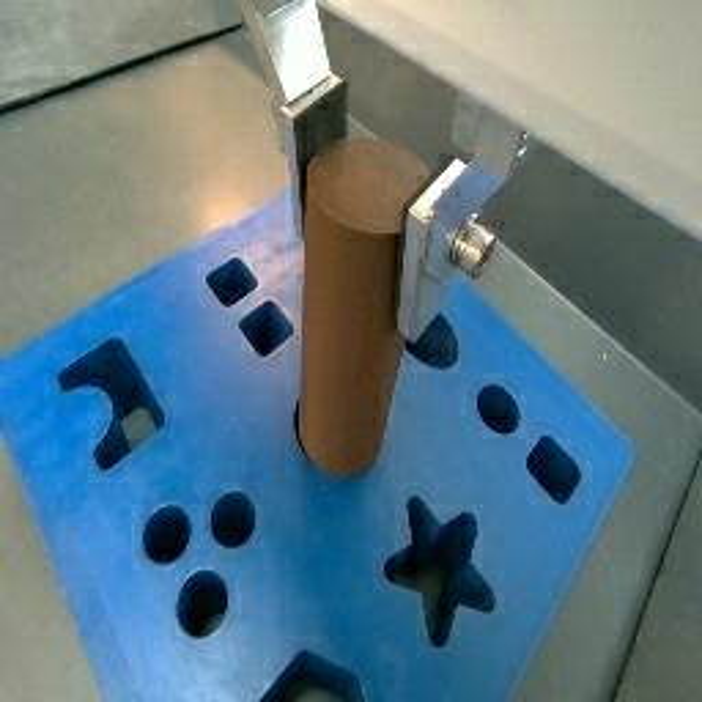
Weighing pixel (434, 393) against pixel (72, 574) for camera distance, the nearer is pixel (72, 574).
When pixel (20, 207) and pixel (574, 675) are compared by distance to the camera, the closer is pixel (574, 675).
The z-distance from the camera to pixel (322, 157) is 12.9 centimetres.
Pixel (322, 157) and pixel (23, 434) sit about 16.4 centimetres from each other.
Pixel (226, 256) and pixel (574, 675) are 25.1 centimetres apart.
